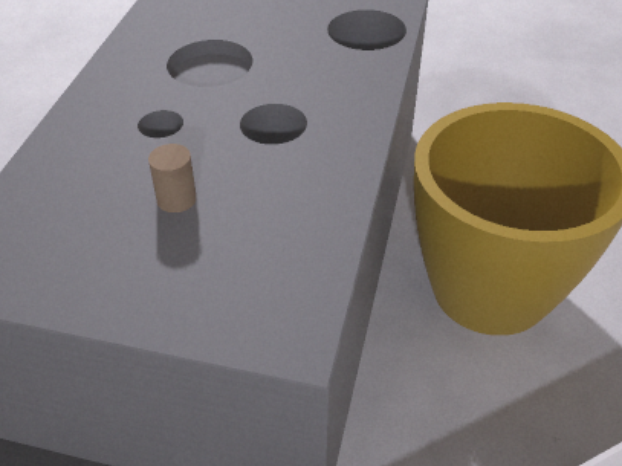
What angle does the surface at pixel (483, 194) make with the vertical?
14 degrees
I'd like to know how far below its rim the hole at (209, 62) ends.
0.6 cm
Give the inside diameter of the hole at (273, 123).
2.3 cm
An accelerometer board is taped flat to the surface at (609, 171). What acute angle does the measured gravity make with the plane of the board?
4 degrees
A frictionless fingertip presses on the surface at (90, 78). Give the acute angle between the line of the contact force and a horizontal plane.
90 degrees
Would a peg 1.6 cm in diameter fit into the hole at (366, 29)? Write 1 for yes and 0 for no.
1
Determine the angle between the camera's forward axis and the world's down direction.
45 degrees
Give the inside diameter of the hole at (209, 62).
3.3 cm
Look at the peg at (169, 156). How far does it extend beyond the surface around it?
1.6 cm
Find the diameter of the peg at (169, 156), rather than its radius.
1.2 cm
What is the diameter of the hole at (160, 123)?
1.6 cm
